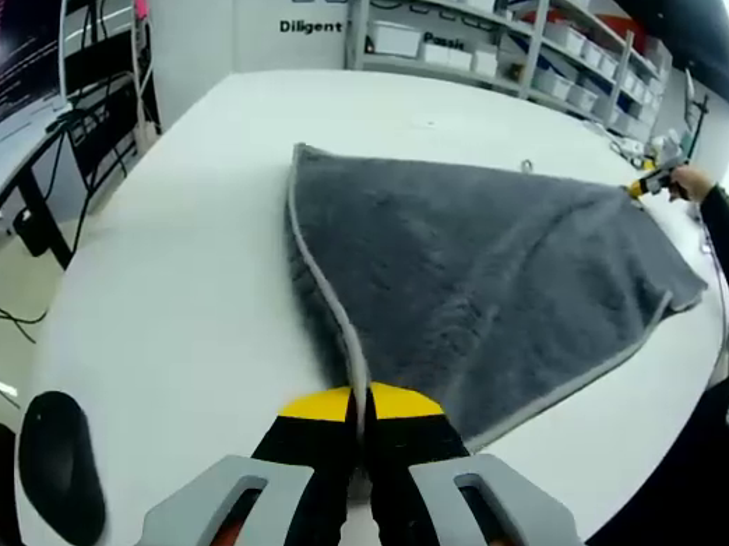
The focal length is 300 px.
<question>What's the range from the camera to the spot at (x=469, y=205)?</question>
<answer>about 0.285 m</answer>
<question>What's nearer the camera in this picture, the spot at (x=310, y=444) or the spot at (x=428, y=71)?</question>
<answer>the spot at (x=310, y=444)</answer>
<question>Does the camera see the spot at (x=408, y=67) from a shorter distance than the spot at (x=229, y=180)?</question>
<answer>no</answer>
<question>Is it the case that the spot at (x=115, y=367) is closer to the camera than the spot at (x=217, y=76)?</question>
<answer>yes</answer>
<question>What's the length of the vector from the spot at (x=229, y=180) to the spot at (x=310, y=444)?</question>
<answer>about 0.286 m</answer>
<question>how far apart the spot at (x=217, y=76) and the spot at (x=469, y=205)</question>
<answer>about 2.548 m</answer>
